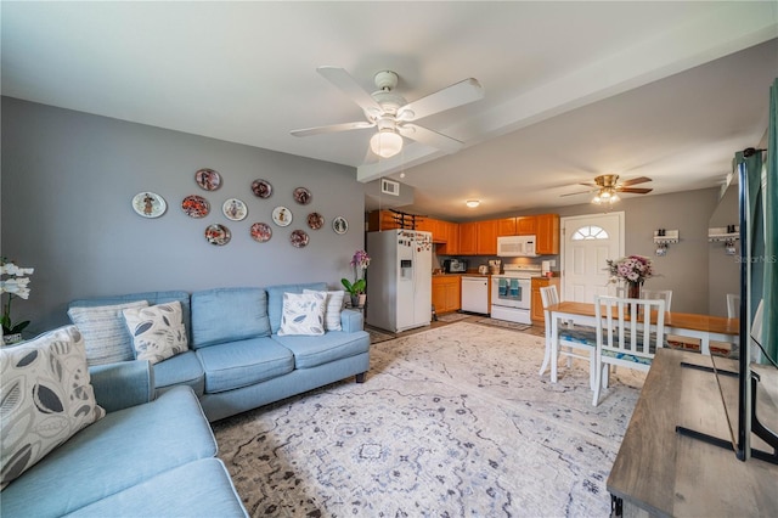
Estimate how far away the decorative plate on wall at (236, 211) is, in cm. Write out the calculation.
Opposite edges: (222, 209), (248, 209)
Actual span ≈ 27.0 cm
Span in the image = 248 - 222 = 26 px
Focal length ≈ 270 px
Depth = focal length × actual span / span in the image = 270 × 27.0 / 26 = 280.4 cm
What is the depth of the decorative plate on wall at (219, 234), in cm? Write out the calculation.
Opposite edges: (204, 234), (231, 234)
Actual span ≈ 27.5 cm
Span in the image = 231 - 204 = 27 px
Depth = focal length × actual span / span in the image = 270 × 27.5 / 27 = 275.0 cm
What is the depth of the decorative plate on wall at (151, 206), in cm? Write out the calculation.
Opposite edges: (131, 205), (167, 205)
Actual span ≈ 31.9 cm
Span in the image = 167 - 131 = 36 px
Depth = focal length × actual span / span in the image = 270 × 31.9 / 36 = 239.2 cm
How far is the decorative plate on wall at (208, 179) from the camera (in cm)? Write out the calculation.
Opposite edges: (194, 179), (222, 179)
Actual span ≈ 27.2 cm
Span in the image = 222 - 194 = 28 px
Depth = focal length × actual span / span in the image = 270 × 27.2 / 28 = 262.3 cm
